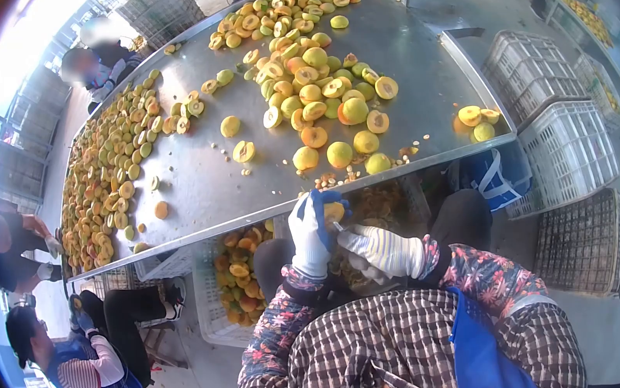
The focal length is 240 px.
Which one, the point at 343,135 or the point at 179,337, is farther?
the point at 179,337

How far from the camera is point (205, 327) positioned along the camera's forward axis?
693 millimetres

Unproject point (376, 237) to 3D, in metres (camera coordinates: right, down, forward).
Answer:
(0.093, 0.060, 0.319)

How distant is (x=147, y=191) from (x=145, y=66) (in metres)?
0.843

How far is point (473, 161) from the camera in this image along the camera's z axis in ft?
2.157

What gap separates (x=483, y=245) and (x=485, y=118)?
33.9cm

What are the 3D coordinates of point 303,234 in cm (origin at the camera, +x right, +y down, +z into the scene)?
(-1.0, 6.1, 36.1)

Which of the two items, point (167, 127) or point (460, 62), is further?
point (167, 127)

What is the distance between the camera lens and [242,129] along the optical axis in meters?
0.673

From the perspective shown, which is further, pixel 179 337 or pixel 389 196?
pixel 179 337

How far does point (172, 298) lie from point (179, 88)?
3.197ft

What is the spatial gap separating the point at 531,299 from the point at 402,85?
1.972 ft

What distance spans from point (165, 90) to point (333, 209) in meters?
0.984

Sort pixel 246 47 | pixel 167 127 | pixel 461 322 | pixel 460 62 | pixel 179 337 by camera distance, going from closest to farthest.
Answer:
pixel 461 322
pixel 460 62
pixel 167 127
pixel 246 47
pixel 179 337

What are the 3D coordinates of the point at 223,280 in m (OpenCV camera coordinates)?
(-0.326, 0.317, 0.806)

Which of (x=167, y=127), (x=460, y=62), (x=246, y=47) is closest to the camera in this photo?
(x=460, y=62)

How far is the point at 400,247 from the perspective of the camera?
1.012ft

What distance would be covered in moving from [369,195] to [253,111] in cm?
46.4

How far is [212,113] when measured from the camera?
72.8 centimetres

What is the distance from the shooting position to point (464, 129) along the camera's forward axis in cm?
51.9

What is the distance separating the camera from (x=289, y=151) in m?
0.608

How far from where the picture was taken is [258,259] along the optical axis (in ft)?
1.583

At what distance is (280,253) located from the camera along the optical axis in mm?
505
